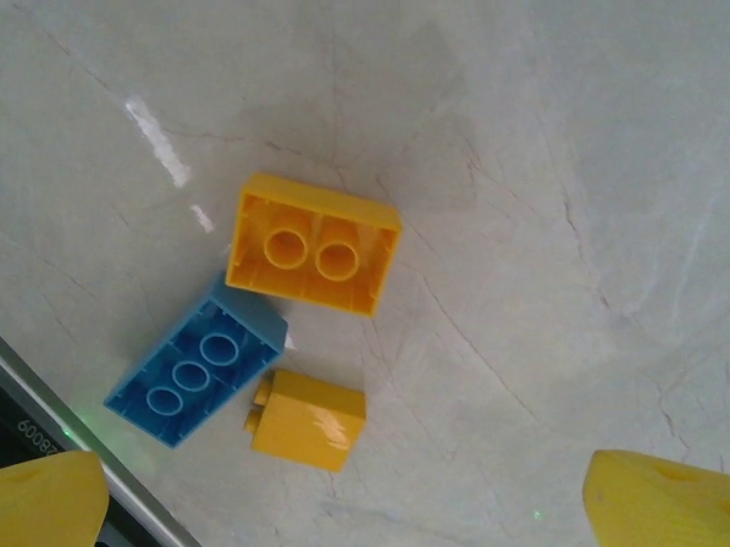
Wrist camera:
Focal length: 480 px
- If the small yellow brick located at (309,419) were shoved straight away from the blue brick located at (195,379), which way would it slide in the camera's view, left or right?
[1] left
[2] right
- 2
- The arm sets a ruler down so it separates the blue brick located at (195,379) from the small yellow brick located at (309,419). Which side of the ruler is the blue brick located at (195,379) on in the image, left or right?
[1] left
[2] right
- 1
